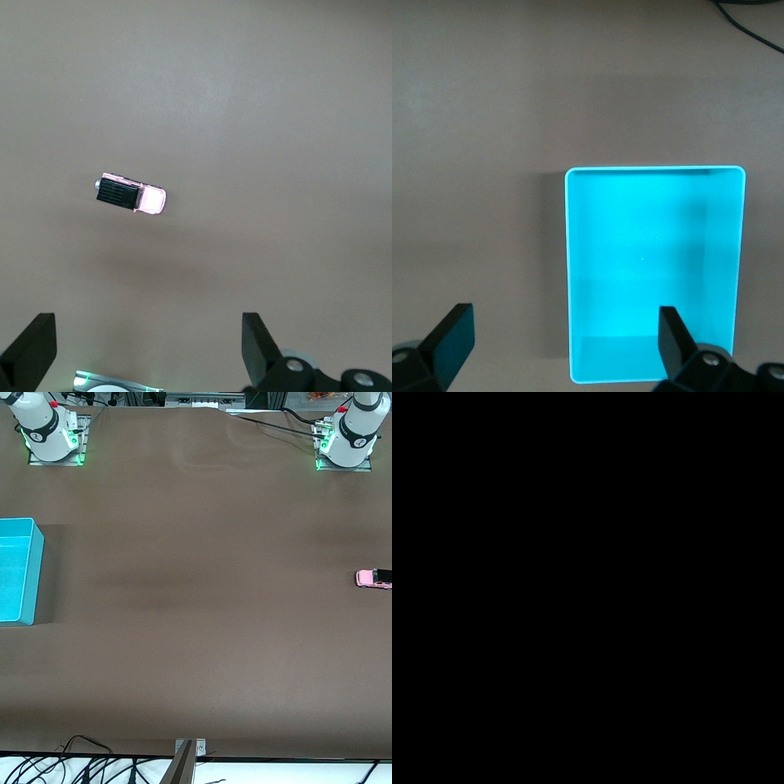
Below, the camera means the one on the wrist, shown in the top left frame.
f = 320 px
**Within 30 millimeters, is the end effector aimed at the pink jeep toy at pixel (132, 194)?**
no

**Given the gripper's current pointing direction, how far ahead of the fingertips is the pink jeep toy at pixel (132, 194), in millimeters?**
413 millimeters from the fingertips.

